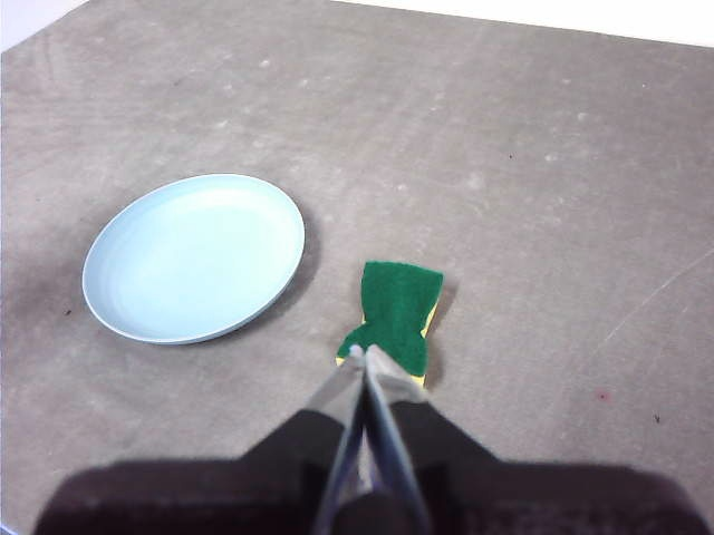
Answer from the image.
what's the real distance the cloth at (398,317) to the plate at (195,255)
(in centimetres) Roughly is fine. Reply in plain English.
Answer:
It comes to 22 centimetres.
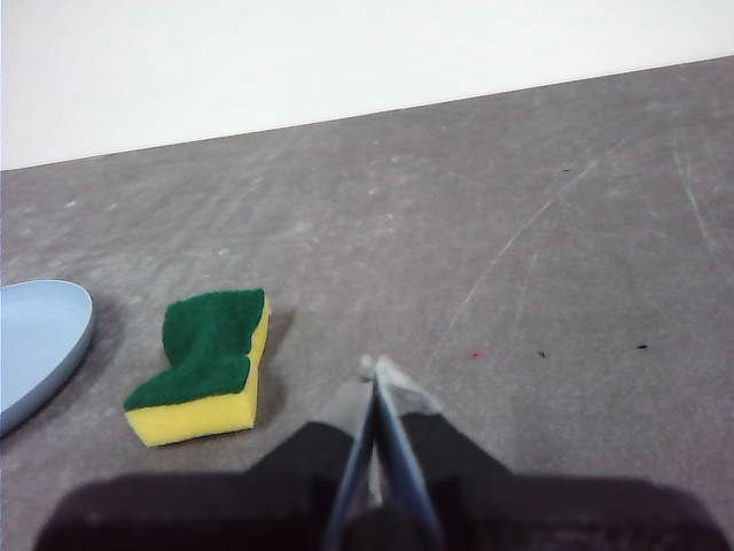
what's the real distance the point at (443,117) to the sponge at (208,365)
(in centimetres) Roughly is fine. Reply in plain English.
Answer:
It comes to 51 centimetres.
